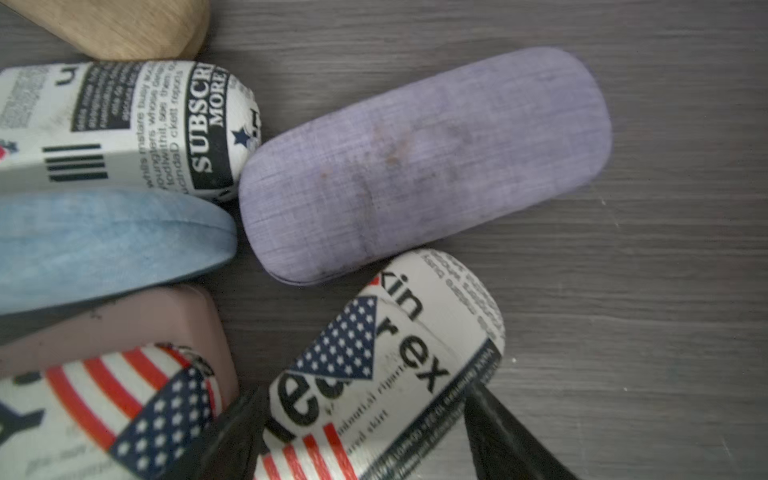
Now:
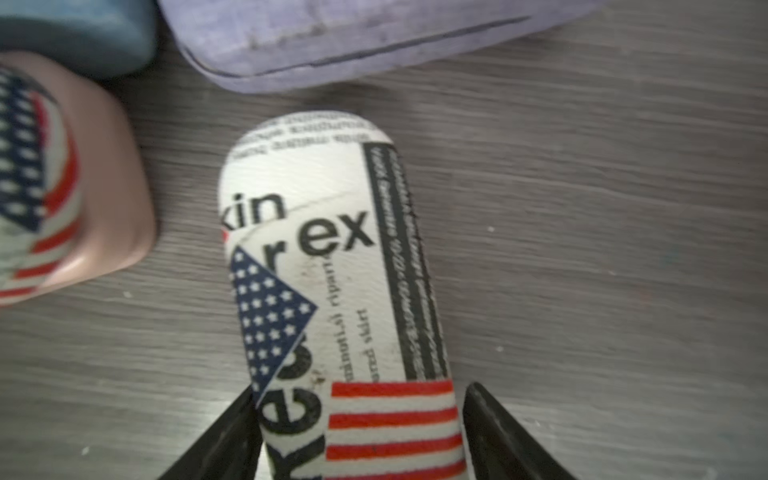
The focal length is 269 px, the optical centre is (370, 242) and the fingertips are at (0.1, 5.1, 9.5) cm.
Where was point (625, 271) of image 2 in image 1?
[637, 386]
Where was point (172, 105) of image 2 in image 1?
[246, 285]
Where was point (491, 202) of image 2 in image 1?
[511, 337]
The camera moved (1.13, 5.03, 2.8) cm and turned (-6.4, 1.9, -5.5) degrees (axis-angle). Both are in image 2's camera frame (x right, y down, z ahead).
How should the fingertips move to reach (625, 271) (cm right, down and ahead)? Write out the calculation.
In image 1: (637, 386)
Lens distortion: small
Corrected for the turn = (637, 386) rotated by (6.4, -1.9, 5.5) degrees = (594, 368)
Shift in y = 368 - 271 = 97 px
Pixels from centre = 368 - 242 = 126 px
Depth = (focal length · move down - pixels from centre · move ahead) / shift = (269 · 5.03 - 126 · 2.8) / 97 = (1353.07 - 352.8) / 97 = 1000.27 / 97 = 10.3 cm
Right of the camera = (x - centre x) · depth / focal length = (625 - 370) · 10.3 / 269 = 9.8 cm
Down from the camera = (y - centre y) · depth / focal length = (271 - 242) · 10.3 / 269 = 1.1 cm
From the fingertips = (right, down, depth) - fingertips = (9.8, 1.1, 10.3) - (0.1, 5.1, 9.5) = (9.7, -4.0, 0.8) cm
Is that point where the fingertips would close? no
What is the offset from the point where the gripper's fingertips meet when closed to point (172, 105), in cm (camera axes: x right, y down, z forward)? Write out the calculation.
In image 1: (246, 285)
Lens distortion: small, but non-square pixels can throw off triangulation
Estimated depth ≈ 10.8 cm
Right of the camera ≈ -7.9 cm
Down from the camera ≈ -5.1 cm
From the fingertips = (right, down, depth) - fingertips = (-7.9, -5.1, 10.8) - (0.1, 5.1, 9.5) = (-8.0, -10.2, 1.3) cm
Is that point where the fingertips would close? no
